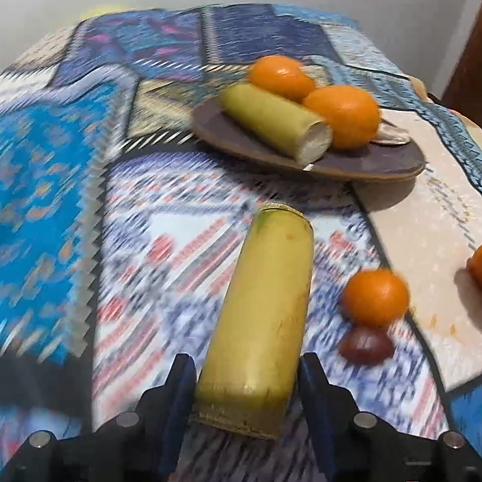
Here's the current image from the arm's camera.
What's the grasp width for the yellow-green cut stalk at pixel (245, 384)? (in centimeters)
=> 3.6 cm.
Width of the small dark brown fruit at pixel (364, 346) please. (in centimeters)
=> 1.8 cm.
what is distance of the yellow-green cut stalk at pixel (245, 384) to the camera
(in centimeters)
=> 10.6 cm.
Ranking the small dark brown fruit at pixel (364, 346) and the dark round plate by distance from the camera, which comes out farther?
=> The dark round plate.
